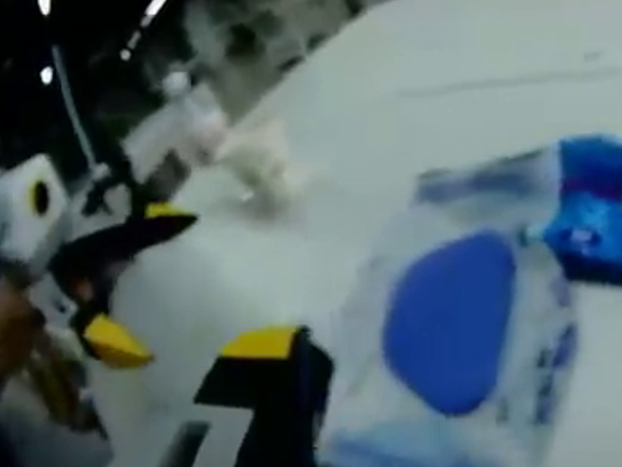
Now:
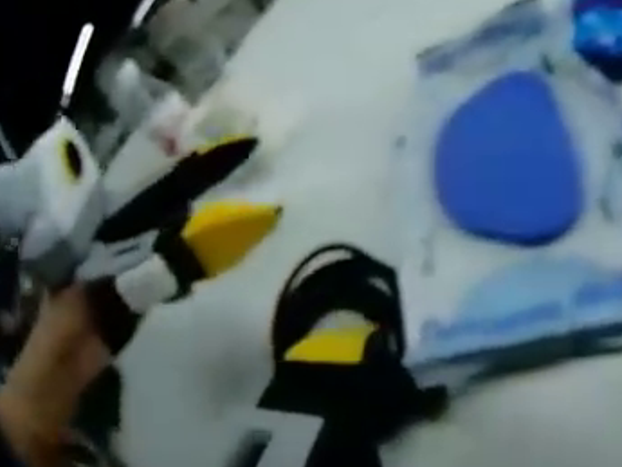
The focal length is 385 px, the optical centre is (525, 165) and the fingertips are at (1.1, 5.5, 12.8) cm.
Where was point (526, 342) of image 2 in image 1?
out of view
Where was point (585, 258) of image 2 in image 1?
[468, 443]
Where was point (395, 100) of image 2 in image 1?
[394, 206]
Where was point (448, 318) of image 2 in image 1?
[352, 436]
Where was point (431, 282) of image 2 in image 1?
[352, 401]
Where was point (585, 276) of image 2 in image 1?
[460, 459]
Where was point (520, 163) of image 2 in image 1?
[454, 335]
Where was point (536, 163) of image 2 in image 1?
[469, 339]
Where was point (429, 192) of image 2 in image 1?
[379, 323]
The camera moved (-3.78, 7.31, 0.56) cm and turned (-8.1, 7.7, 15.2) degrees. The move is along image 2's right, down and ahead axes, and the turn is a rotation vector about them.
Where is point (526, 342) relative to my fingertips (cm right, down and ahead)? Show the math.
Match in image 1: out of view, so can't triangulate
Depth ≈ 12.2 cm
Right of the camera ≈ 0.1 cm
Down from the camera ≈ 6.1 cm
Offset = (right, down, depth) - fingertips = (0.1, 6.1, 12.2) - (1.1, 5.5, 12.8) = (-1.0, 0.6, -0.6) cm
Between the fingers? yes
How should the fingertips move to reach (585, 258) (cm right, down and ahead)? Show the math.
Match in image 1: (468, 443)
Lens distortion: too large to triangulate
Depth ≈ 14.9 cm
Right of the camera = (x - centre x) × depth / focal length = (585 - 525) × 14.9 / 385 = 2.3 cm
Down from the camera = (y - centre y) × depth / focal length = (258 - 165) × 14.9 / 385 = 3.6 cm
Offset = (right, down, depth) - fingertips = (2.3, 3.6, 14.9) - (1.1, 5.5, 12.8) = (1.2, -1.9, 2.1) cm
Between the fingers? no
